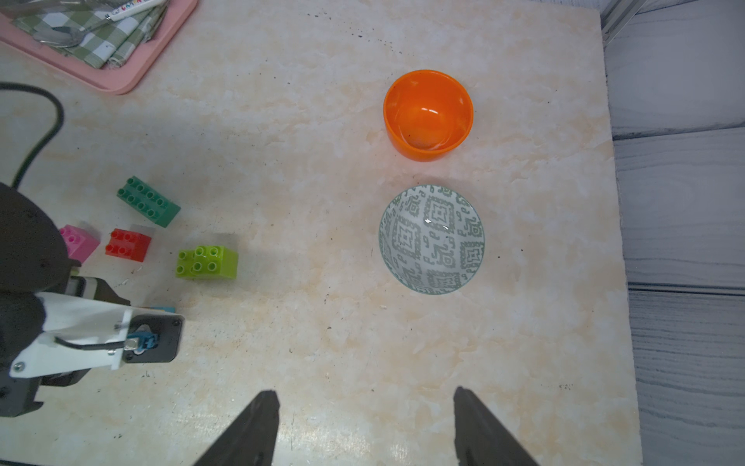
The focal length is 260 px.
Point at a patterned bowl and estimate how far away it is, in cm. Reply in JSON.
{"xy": [430, 233], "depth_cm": 32.5}
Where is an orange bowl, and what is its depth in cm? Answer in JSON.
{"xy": [428, 107], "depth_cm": 34.9}
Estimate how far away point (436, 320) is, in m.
0.320
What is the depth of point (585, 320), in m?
0.327
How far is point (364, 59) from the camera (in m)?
0.395
